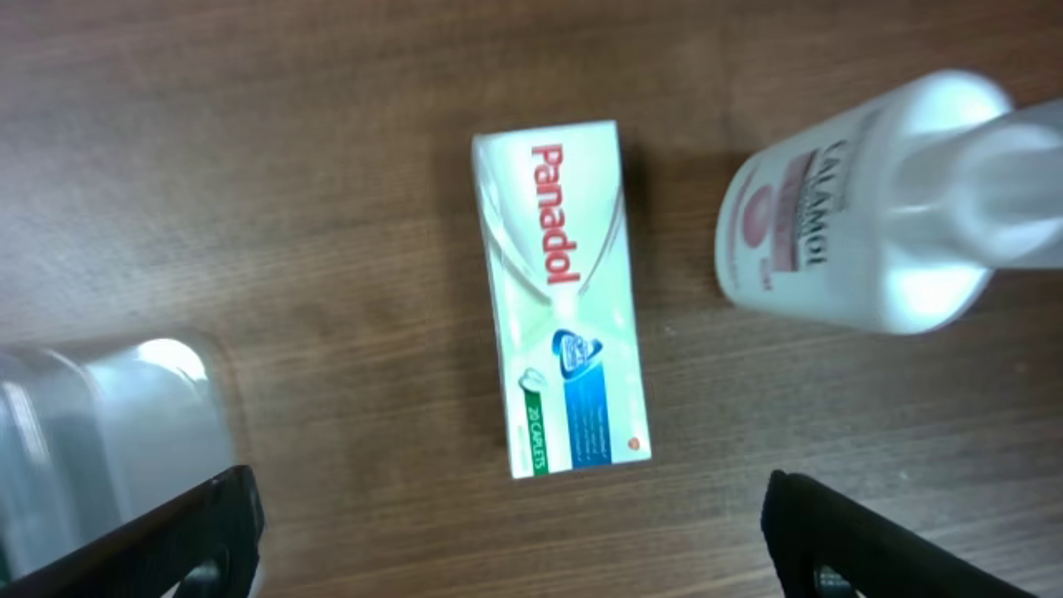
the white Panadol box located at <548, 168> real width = 0.048 metres
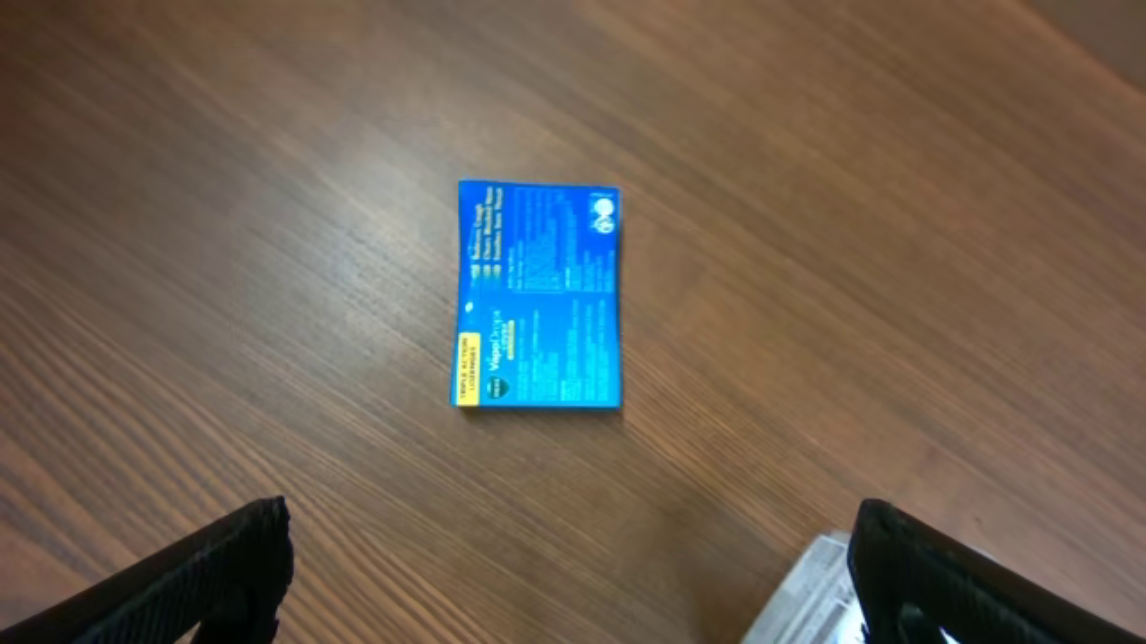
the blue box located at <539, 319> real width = 0.077 metres
